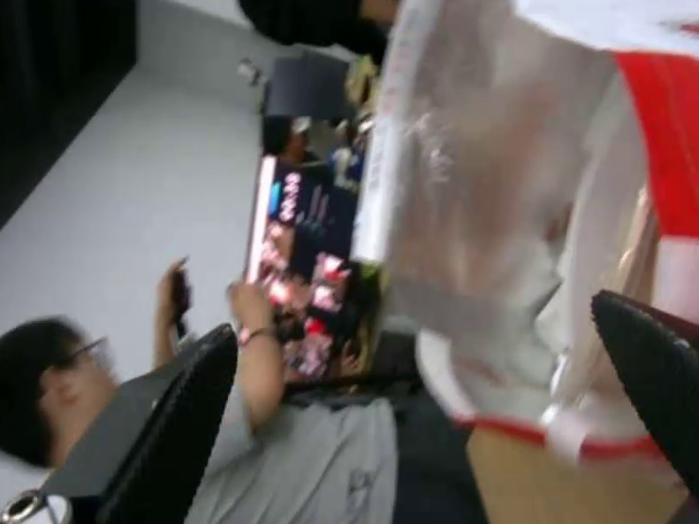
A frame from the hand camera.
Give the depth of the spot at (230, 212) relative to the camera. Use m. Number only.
3.711
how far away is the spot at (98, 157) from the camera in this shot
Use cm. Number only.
374.5
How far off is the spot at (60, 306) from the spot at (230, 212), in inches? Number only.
51.6
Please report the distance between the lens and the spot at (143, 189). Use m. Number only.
3.640
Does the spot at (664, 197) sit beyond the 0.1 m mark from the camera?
yes
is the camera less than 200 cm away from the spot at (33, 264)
no
